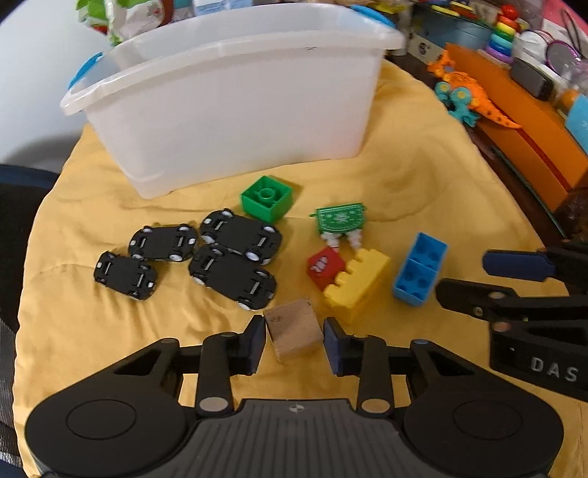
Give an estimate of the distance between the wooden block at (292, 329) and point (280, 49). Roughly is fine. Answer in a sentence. It comes to 178 mm.
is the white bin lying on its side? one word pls No
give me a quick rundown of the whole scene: A tabletop covered in a yellow-orange cloth has small colorful blocks and several black pieces that look like the undersides of toy cars scattered on it. A white plastic bin sits behind them, with assorted toys in the background and on an orange surface at the right. Black gripper fingers are at the bottom, around a tan block, and another black robot part marked SDK comes in from the right.
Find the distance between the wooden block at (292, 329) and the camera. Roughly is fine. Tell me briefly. Somewhere near 144 mm.
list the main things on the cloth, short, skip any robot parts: white bin, colored blocks, black toy car-like pieces, small green-topped toy with white legs
